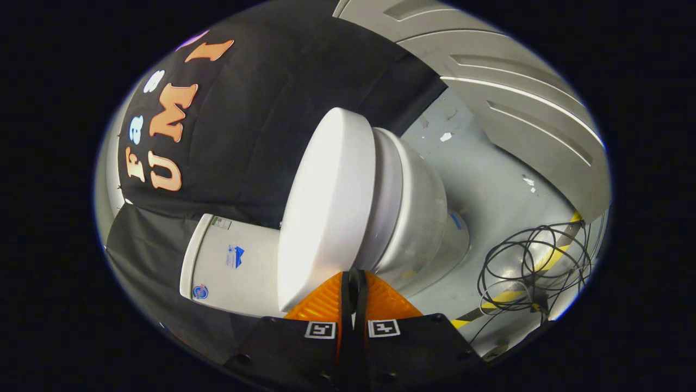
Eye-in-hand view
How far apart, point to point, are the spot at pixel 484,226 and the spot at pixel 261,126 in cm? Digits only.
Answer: 92.8
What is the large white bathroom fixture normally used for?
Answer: Going to the bathroom
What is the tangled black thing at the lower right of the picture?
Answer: A coil of cable
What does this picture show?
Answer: A fisheye view of a gripper with orange fingers in front of a white toilet, with a black backdrop bearing colourful letters and a tangle of black cable on the grey floor.
